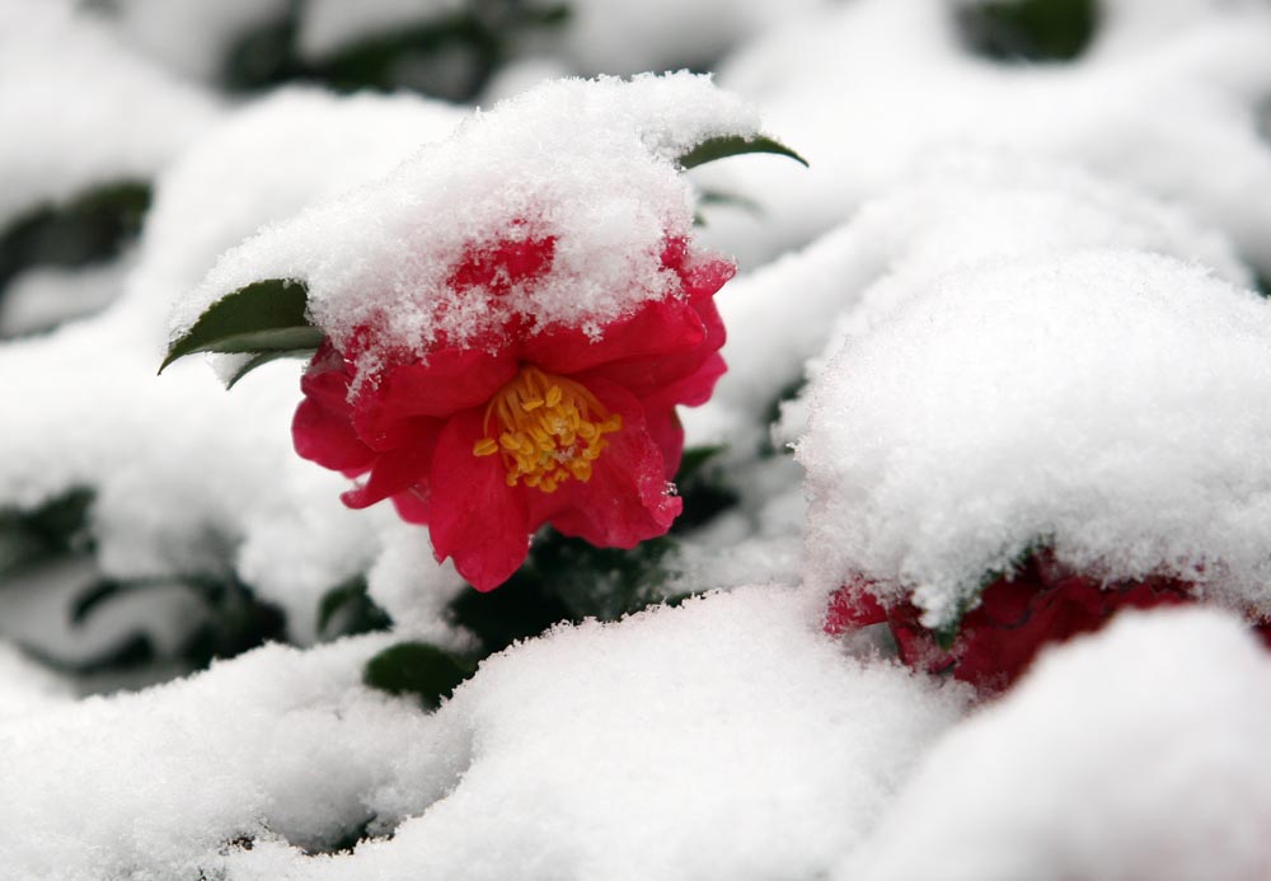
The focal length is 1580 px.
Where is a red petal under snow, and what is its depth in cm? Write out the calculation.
Position in the image: (618, 340)
Edges: (523, 357), (702, 323)
Size in pixels = √((702 − 523)² + (357 − 323)²) = 182 px
Actual size ≈ 3.0 cm
Distance from the camera = focal length × actual size / size in pixels = 1580 × 3.0 / 182 = 26.0 cm
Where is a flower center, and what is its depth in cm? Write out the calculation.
Position in the image: (545, 430)
Edges: (483, 427), (620, 427)
Size in pixels = 620 − 483 = 137 px
Actual size ≈ 2.4 cm
Distance from the camera = focal length × actual size / size in pixels = 1580 × 2.4 / 137 = 27.7 cm
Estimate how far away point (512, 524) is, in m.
0.28
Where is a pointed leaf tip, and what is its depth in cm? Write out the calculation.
Position in the image: (252, 323)
Edges: (168, 347), (305, 309)
Size in pixels = √((305 − 168)² + (347 − 309)²) = 142 px
Actual size ≈ 2.3 cm
Distance from the camera = focal length × actual size / size in pixels = 1580 × 2.3 / 142 = 25.6 cm
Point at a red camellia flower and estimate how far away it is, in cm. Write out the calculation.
Position in the image: (525, 417)
Edges: (304, 455), (720, 364)
Size in pixels = √((720 − 304)² + (455 − 364)²) = 426 px
Actual size ≈ 7.3 cm
Distance from the camera = focal length × actual size / size in pixels = 1580 × 7.3 / 426 = 27.1 cm
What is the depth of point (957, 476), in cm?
23.0
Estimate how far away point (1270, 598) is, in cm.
23.0
